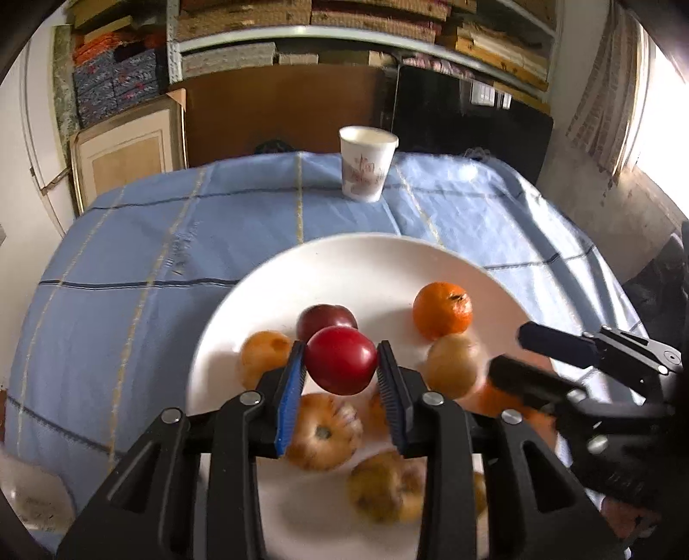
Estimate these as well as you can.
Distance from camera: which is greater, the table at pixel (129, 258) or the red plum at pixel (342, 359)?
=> The more distant is the table.
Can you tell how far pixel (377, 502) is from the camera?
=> Around 89 mm.
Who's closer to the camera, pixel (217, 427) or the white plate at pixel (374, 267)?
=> The nearer one is pixel (217, 427).
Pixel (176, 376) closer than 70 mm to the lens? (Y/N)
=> N
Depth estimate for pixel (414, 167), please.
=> 404 mm, roughly.
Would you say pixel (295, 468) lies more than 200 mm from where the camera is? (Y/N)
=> N
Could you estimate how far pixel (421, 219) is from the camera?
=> About 316 mm.
